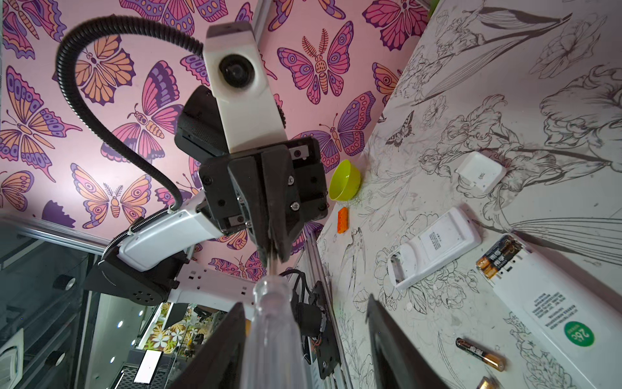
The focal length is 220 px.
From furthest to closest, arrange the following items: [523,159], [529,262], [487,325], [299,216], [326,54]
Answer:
[326,54]
[523,159]
[487,325]
[529,262]
[299,216]

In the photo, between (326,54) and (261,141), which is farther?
(326,54)

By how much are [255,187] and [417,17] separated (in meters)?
0.72

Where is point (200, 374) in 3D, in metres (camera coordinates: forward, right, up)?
(0.060, -0.029, -0.048)

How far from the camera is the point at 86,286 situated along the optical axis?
35.4 centimetres

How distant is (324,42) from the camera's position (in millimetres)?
596

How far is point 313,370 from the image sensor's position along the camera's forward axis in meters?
0.50

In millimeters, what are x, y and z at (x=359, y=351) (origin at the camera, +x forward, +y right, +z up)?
(395, 97, -274)

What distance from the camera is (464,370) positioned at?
241mm

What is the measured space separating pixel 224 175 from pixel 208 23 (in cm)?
57.2

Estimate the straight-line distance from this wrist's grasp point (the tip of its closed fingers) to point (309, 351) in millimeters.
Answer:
552

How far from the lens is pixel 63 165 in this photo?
0.64m

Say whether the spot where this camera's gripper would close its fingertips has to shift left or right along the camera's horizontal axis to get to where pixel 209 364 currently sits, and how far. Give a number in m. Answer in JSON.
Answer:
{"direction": "left", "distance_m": 0.027}

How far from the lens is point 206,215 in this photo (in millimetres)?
291

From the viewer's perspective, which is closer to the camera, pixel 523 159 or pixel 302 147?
pixel 302 147

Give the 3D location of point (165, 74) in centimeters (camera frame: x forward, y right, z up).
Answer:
(58.6, -37.6, 28.7)

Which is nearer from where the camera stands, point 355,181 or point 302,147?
point 302,147

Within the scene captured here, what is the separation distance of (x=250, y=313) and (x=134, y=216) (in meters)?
0.55

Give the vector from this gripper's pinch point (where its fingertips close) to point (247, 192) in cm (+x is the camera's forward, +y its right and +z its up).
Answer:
(4.4, -3.6, 4.9)

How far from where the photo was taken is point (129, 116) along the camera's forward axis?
24.14 inches

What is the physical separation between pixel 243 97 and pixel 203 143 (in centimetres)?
11.5

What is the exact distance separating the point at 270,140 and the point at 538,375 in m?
0.30

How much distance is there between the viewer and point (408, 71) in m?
0.55

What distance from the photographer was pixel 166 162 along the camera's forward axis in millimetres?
667

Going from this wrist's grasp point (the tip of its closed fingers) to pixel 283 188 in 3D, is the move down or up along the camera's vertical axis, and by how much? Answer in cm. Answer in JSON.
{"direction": "up", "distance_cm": 5.1}

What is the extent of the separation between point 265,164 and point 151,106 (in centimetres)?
63.9

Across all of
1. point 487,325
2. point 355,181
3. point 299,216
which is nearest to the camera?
point 299,216
